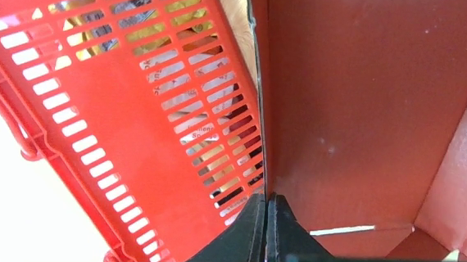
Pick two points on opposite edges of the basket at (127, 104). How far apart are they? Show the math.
Actual size ≈ 24.7 cm
Edges: (22, 149), (223, 13)
Size in the image = √((223 - 22)² + (149 - 13)²) = 243 px
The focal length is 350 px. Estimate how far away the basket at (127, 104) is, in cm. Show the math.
Distance = focal length · actual size / size in the image = 350 · 24.7 / 243 = 35.6 cm
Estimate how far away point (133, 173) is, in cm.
38.6
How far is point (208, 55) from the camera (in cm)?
40.4
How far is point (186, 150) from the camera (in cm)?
40.9
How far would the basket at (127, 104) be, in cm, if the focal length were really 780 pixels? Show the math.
Distance = focal length · actual size / size in the image = 780 · 24.7 / 243 = 79.3 cm
